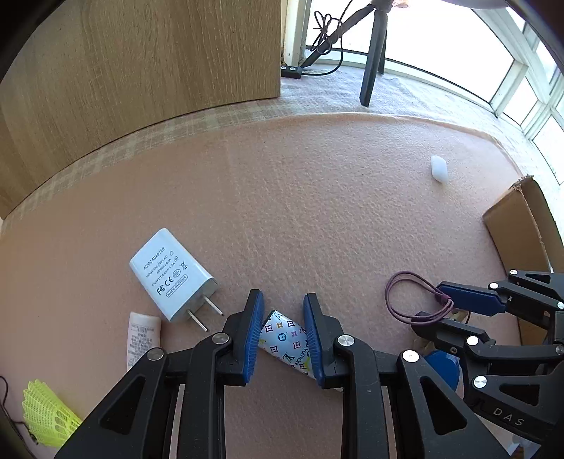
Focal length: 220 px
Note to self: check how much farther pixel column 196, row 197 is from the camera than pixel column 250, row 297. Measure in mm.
43

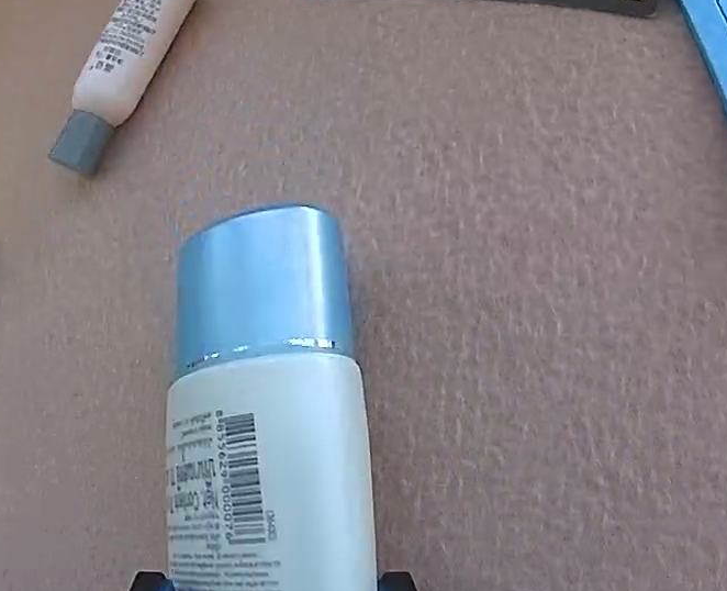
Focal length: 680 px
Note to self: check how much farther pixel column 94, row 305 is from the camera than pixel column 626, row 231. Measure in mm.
51

